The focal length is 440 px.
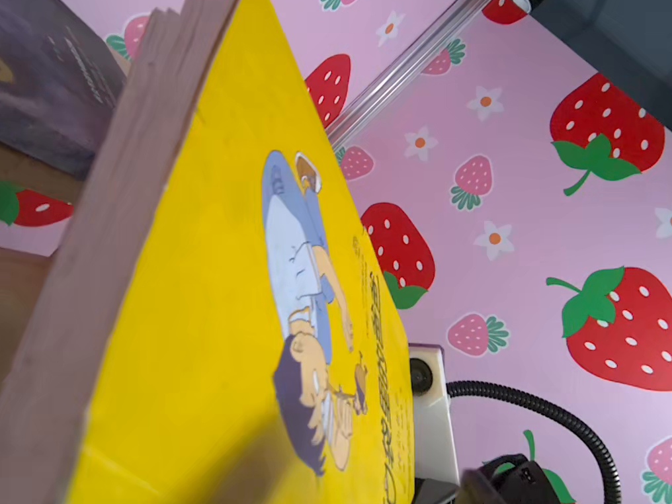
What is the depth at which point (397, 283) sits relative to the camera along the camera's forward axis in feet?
2.635

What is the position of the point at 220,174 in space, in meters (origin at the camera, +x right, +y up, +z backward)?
(-0.021, 0.013, -0.078)

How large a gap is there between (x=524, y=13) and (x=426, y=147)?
0.930ft

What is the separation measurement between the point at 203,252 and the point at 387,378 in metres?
0.151

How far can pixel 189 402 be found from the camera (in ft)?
0.202

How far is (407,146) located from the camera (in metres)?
0.829

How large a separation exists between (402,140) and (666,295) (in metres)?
0.483

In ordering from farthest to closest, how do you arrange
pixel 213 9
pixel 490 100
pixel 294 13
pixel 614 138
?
pixel 490 100, pixel 614 138, pixel 294 13, pixel 213 9

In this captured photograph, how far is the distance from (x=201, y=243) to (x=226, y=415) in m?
0.025

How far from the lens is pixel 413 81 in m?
0.841

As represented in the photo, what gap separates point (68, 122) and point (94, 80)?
0.229 ft

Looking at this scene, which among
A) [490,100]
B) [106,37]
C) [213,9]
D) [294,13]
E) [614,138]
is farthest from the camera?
[490,100]

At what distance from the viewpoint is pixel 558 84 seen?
30.02 inches

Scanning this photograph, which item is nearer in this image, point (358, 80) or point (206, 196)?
point (206, 196)

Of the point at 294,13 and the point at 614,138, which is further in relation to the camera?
the point at 614,138

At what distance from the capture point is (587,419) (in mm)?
697

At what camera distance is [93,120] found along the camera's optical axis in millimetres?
187

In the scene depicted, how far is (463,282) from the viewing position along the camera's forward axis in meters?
0.769

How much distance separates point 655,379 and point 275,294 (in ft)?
2.562

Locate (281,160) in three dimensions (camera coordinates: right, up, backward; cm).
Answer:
(-1.4, 2.1, -10.8)

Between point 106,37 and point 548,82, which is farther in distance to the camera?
point 548,82

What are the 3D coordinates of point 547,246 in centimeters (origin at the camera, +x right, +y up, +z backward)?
(34.8, 0.9, -73.7)

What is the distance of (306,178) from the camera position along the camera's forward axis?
12.4cm
